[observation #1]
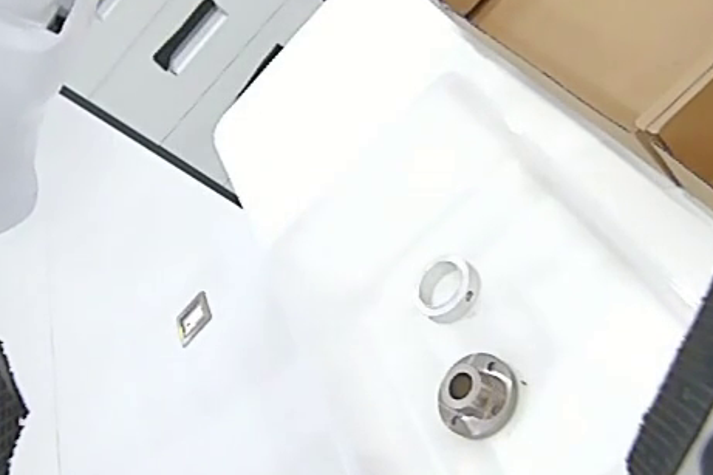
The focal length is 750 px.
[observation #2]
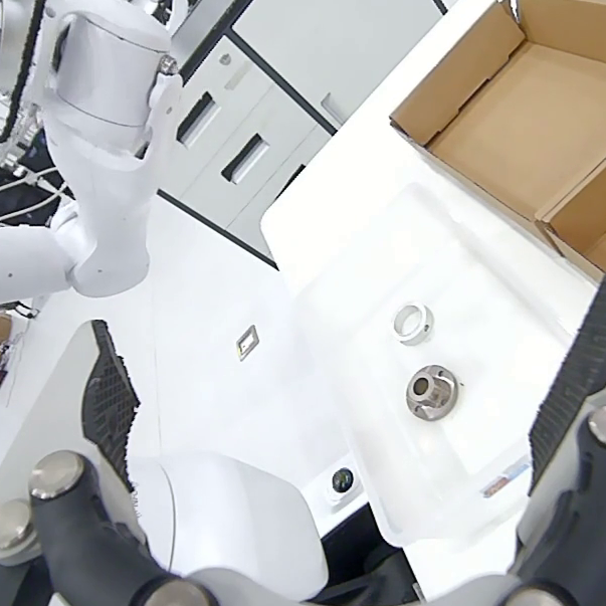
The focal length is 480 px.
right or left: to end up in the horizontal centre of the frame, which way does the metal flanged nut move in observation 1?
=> left
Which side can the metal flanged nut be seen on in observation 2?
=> right
